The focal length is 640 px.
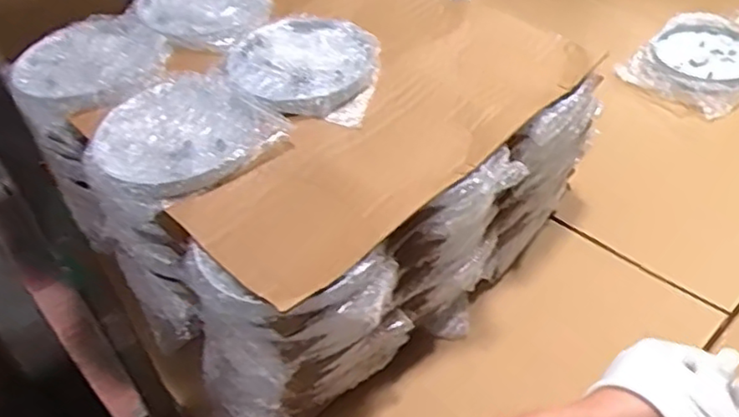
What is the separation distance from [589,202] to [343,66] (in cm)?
31.1

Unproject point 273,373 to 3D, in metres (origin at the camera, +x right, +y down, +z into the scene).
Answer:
(-0.070, 0.120, 0.469)

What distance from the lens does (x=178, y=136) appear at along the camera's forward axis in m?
0.535

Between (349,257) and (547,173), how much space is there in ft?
0.836

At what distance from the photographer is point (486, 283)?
645mm

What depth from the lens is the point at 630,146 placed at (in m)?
0.762

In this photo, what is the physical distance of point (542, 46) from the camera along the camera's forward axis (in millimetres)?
612

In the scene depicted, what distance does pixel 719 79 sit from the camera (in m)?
0.839

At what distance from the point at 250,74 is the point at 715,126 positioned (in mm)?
571

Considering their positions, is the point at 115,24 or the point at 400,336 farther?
the point at 115,24

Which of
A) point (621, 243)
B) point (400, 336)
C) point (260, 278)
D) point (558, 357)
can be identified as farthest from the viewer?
point (621, 243)

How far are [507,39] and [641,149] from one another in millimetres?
246

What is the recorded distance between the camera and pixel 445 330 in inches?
24.29

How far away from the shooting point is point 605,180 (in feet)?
2.368

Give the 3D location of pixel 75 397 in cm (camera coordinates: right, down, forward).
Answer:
(-58.0, 37.2, 126.6)

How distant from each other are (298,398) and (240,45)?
0.332 metres

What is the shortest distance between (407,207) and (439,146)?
0.250 ft

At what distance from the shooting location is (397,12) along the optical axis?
0.676 m

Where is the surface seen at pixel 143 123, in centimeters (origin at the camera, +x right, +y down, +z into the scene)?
(-19.5, -7.3, 55.4)

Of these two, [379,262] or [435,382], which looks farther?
[435,382]

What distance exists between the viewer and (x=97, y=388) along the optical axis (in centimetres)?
61.2

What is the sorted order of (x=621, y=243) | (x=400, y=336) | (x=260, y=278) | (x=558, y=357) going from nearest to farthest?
(x=260, y=278) → (x=400, y=336) → (x=558, y=357) → (x=621, y=243)

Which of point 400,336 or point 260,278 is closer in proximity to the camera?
point 260,278
